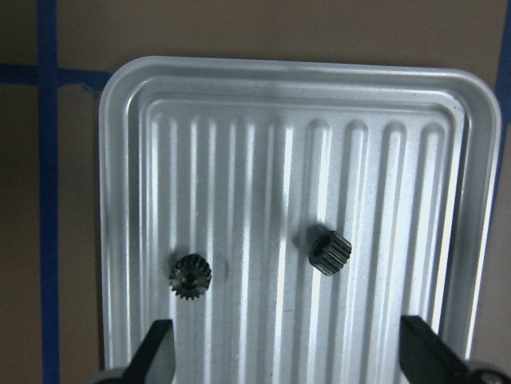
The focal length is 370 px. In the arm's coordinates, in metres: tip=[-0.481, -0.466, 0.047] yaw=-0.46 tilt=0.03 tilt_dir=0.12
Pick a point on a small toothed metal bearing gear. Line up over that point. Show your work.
Small toothed metal bearing gear: at (329, 256)
Spot straight below the gripper: (276, 287)
Offset right in the picture ≈ 0.026 m
Offset up in the picture ≈ 0.022 m
Picture right, in the arm's axes = (cos(yaw), sin(yaw)) = (cos(-0.46), sin(-0.46)) = (0.896, -0.444)
Picture up, in the arm's axes = (-sin(yaw), cos(yaw)) = (0.444, 0.896)
Move = offset right · picture right + offset up · picture up = 0.026 · (0.896, -0.444) + 0.022 · (0.444, 0.896) = (0.033, 0.008) m
New position = tip + move = (-0.481, -0.466) + (0.033, 0.008) = (-0.448, -0.458) m
Distance to move = √(0.033² + 0.008²) = 0.034 m
Lined up before the move (within 0.02 m)? 0.034 ≥ 0.02, so no
